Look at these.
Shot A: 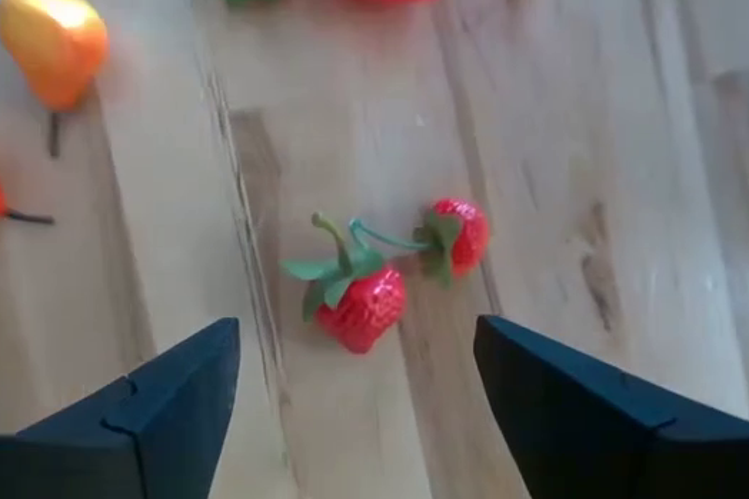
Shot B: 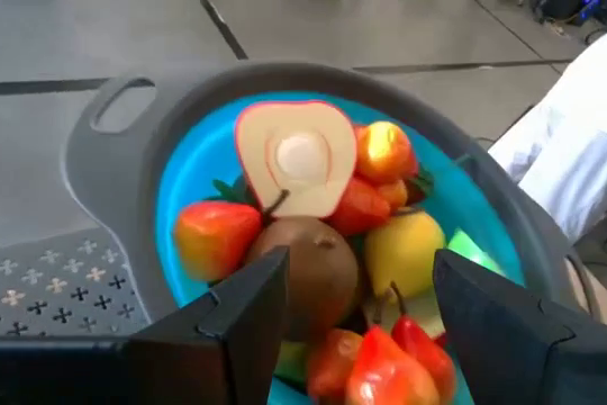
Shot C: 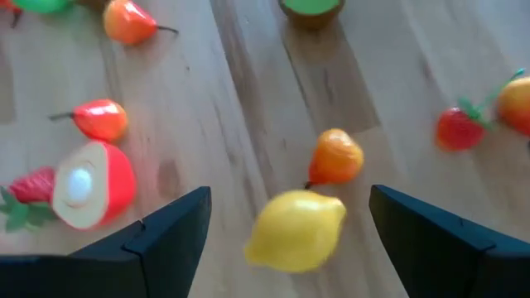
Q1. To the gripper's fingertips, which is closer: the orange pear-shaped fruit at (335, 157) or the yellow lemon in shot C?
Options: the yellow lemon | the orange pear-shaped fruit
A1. the yellow lemon

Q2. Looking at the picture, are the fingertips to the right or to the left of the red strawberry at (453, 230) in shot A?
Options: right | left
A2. left

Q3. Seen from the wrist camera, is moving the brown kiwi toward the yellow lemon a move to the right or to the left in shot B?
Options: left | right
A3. right

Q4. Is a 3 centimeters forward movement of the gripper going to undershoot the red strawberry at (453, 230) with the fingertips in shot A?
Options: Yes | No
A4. Yes

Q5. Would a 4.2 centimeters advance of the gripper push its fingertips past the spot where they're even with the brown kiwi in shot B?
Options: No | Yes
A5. Yes

